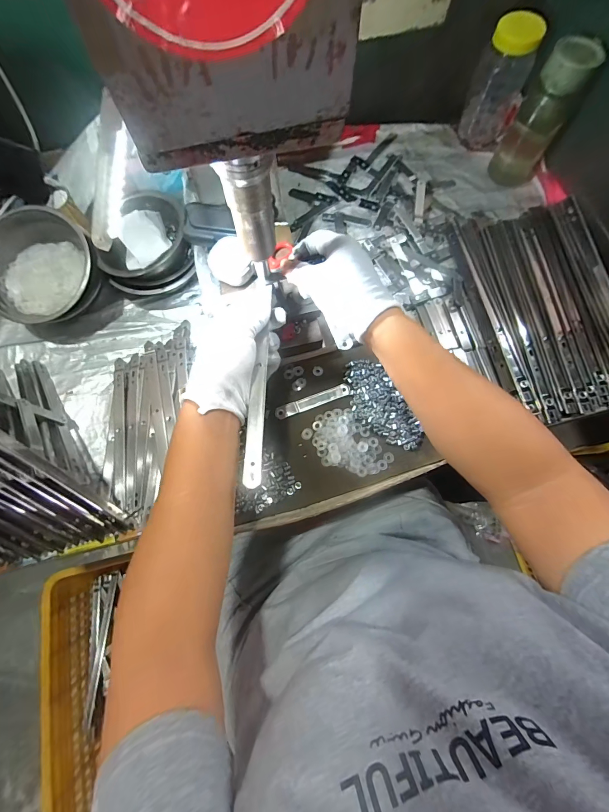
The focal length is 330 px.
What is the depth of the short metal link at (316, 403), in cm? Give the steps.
Opposite edges: (275, 415), (349, 388)
True size: about 10.1 cm
Apparent size = sqrt((349 - 275)^2 + (415 - 388)^2) = 79 px
Distance from the camera = focal length * true size / apparent size = 330 * 10.1 / 79 = 42.2 cm
